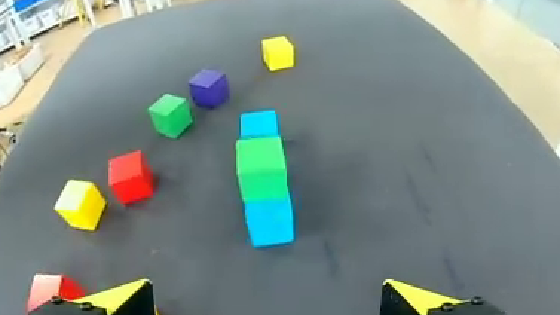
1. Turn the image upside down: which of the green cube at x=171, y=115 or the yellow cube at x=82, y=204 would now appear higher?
the yellow cube
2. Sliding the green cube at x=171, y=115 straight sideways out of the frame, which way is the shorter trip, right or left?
left
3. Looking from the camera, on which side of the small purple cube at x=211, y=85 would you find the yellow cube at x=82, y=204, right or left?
left
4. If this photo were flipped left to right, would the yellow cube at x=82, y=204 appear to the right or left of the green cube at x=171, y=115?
right
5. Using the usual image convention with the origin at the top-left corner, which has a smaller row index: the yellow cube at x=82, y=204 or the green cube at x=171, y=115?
the green cube
